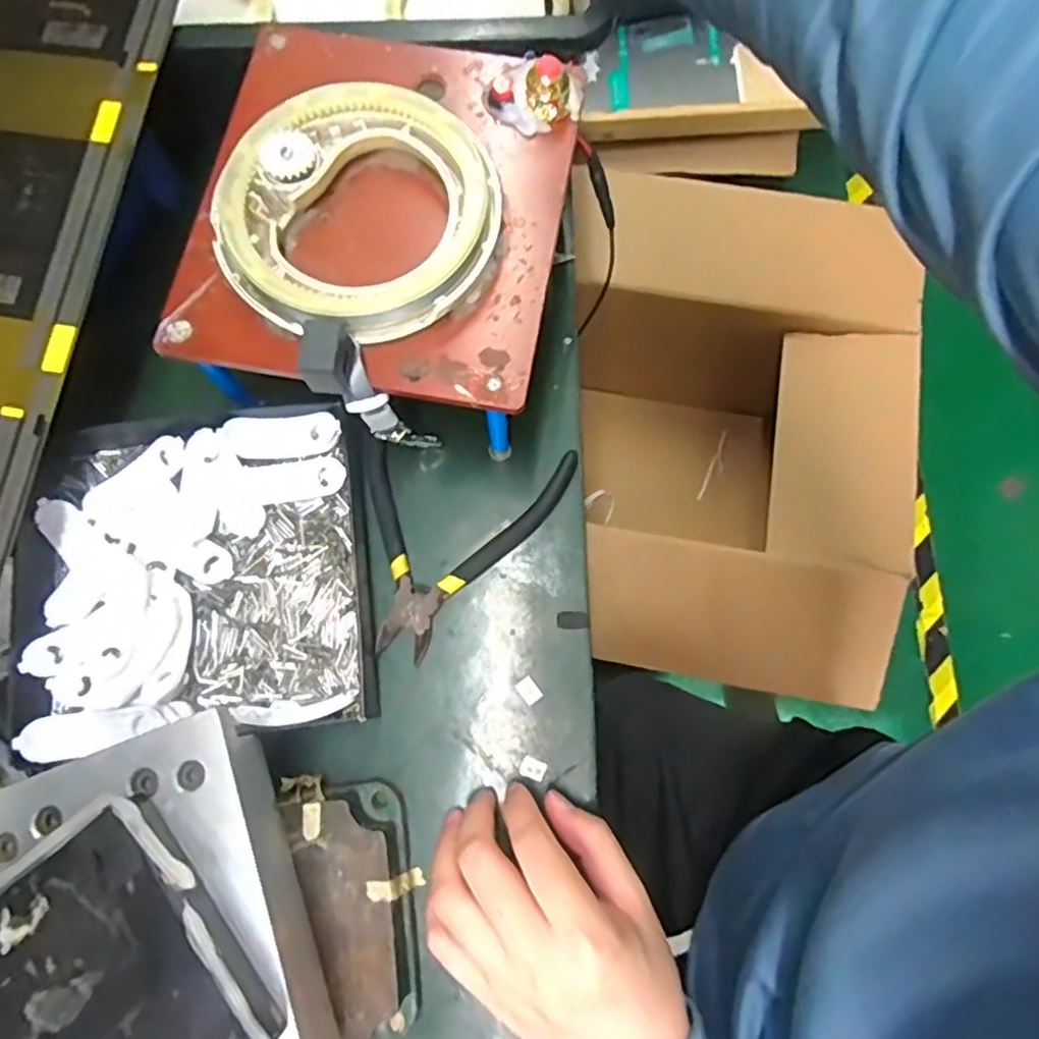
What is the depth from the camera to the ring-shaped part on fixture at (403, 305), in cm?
31.3
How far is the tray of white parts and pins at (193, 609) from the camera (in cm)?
35.7
